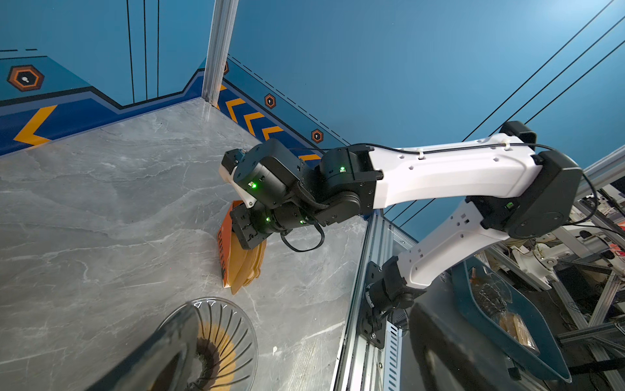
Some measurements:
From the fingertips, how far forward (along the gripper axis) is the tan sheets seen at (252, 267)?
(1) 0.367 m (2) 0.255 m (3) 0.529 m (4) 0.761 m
2
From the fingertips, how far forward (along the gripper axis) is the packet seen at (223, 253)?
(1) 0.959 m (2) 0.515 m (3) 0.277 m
3
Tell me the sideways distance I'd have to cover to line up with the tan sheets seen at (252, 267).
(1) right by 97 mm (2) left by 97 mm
2
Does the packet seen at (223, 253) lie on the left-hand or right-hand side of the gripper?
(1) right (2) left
2
